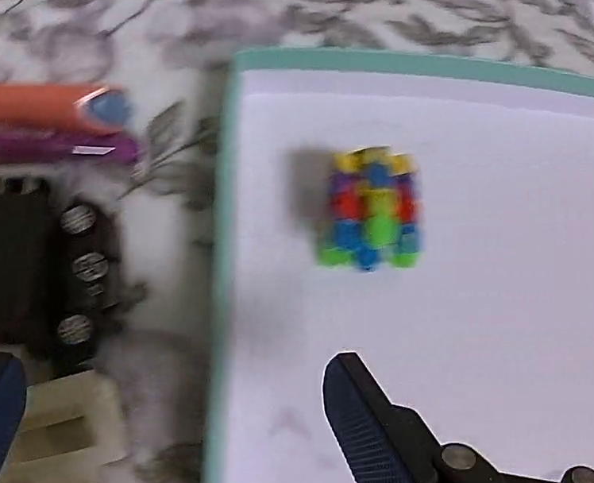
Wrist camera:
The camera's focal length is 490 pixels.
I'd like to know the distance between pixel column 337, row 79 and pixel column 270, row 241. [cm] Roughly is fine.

9 cm

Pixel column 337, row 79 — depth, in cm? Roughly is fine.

23 cm

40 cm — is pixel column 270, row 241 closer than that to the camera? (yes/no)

Yes

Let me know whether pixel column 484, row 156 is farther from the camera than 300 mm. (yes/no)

No

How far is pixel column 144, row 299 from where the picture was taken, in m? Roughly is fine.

0.19 m

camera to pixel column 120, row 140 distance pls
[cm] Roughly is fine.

21 cm

